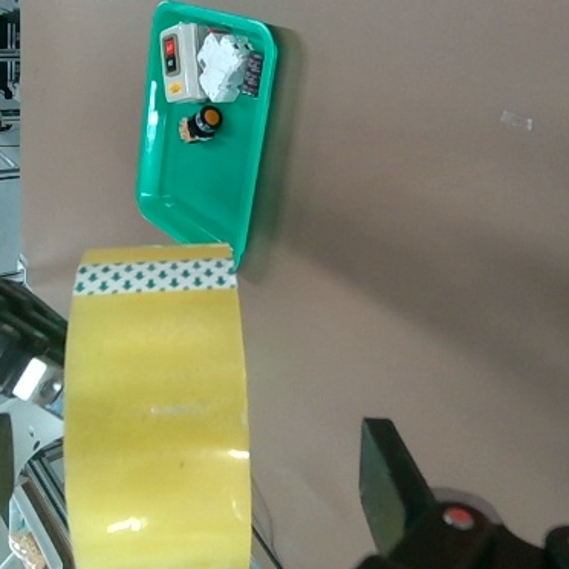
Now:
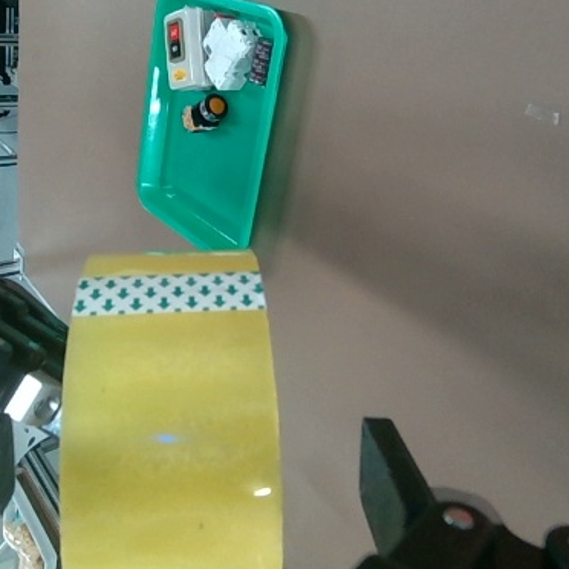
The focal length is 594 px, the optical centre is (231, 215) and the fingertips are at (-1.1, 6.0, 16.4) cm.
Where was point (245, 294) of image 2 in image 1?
[219, 276]
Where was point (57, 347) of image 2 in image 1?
[58, 337]
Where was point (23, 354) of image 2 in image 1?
[29, 340]
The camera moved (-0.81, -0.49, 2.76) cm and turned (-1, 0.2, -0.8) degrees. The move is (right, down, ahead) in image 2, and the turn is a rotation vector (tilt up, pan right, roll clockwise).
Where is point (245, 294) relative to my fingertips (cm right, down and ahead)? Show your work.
Same point in image 1: (219, 276)
Lens distortion: small
Corrected for the turn = (219, 276) rotated by (1, -0.2, 0.8) degrees = (216, 265)
Parallax in x = 216 − 245 = -29 px
Pixels from centre = 216 − 231 = -15 px
Depth = (focal length × move right − pixels from centre × move ahead) / parallax = (594 × (-0.81) − (-15) × 2.76) / (-29) = (-481.14 − (-41.4)) / (-29) = -439.74 / (-29) = 15.2 cm
Right of the camera = (x − centre x) × depth / focal length = (245 − 231) × 15.2 / 594 = 0.4 cm
Down from the camera = (y − centre y) × depth / focal length = (294 − 215) × 15.2 / 594 = 2.0 cm
From the fingertips = (right, down, depth) − fingertips = (0.4, 2.0, 15.2) − (-1.1, 6.0, 16.4) = (1.5, -4.0, -1.2) cm
Would closing now pinch that exact spot? no
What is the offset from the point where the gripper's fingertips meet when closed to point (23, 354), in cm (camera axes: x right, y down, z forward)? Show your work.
Same point in image 1: (29, 340)
Lens distortion: small
Corrected for the turn = (29, 340) rotated by (1, -0.2, 0.8) degrees = (26, 327)
Parallax in y = 327 − 354 = -27 px
Pixels from centre = 327 − 215 = 112 px
Depth = (focal length × move down − pixels from centre × move ahead) / parallax = (594 × (-0.49) − 112 × 2.76) / (-27) = (-291.06 − 309.12) / (-27) = -600.18 / (-27) = 22.2 cm
Right of the camera = (x − centre x) × depth / focal length = (23 − 231) × 22.2 / 594 = -7.8 cm
Down from the camera = (y − centre y) × depth / focal length = (354 − 215) × 22.2 / 594 = 5.2 cm
From the fingertips = (right, down, depth) − fingertips = (-7.8, 5.2, 22.2) − (-1.1, 6.0, 16.4) = (-6.7, -0.8, 5.8) cm
Would closing now pinch that exact spot? no
